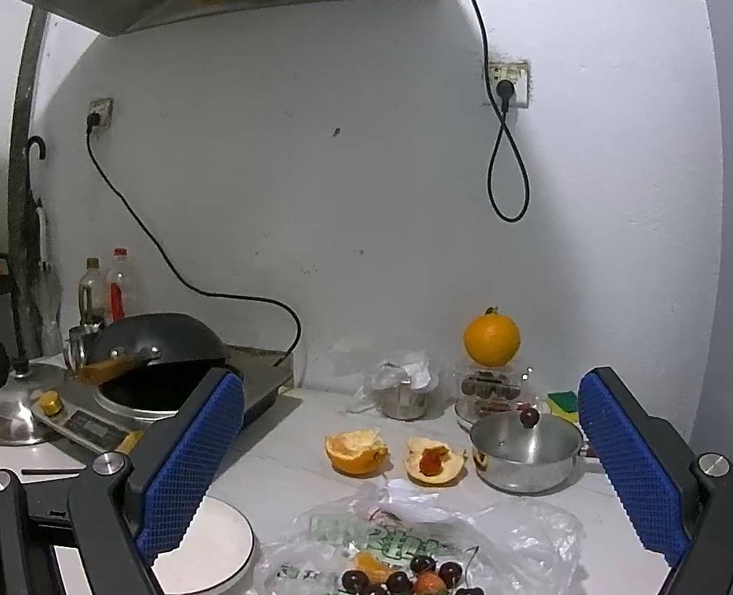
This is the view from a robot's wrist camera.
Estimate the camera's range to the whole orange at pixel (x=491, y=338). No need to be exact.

~70 cm.

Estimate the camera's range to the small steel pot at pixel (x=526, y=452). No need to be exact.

~57 cm.

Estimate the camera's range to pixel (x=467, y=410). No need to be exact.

~76 cm.

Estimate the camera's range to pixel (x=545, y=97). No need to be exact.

~75 cm.

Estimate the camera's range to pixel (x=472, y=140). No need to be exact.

~80 cm.

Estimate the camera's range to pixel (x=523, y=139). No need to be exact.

~77 cm.

